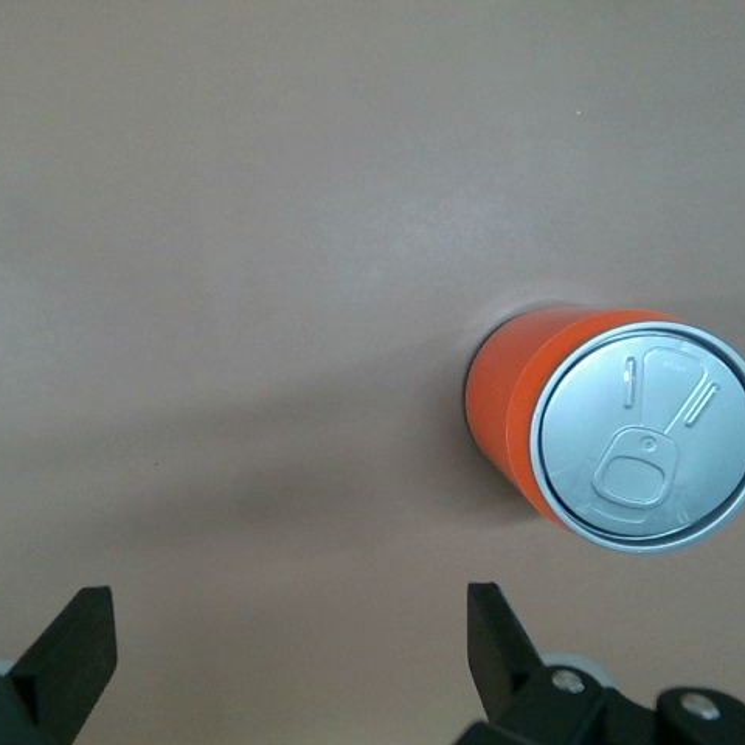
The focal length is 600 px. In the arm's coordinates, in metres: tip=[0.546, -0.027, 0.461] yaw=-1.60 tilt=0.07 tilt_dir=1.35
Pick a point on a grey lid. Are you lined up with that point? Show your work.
Grey lid: pixel (649, 427)
Going straight down, the gripper lands at: (347, 386)
Gap right in the picture ≈ 0.218 m
Gap up in the picture ≈ -0.007 m
Picture right, in the arm's axes = (cos(yaw), sin(yaw)) = (cos(-1.60), sin(-1.60)) = (-0.029, -1.000)
Picture up, in the arm's axes = (-sin(yaw), cos(yaw)) = (1.000, -0.029)
Move = gap right × picture right + gap up × picture up = 0.218 × (-0.029, -1.000) + (-0.007) × (1.000, -0.029) = (-0.013, -0.218) m
Target = tip + move = (0.546, -0.027) + (-0.013, -0.218) = (0.533, -0.245) m
Length of the move = √((-0.013)² + (-0.218)²) = 0.218 m
Lined up (within 0.02 m)? 0.218 ≥ 0.02, so no
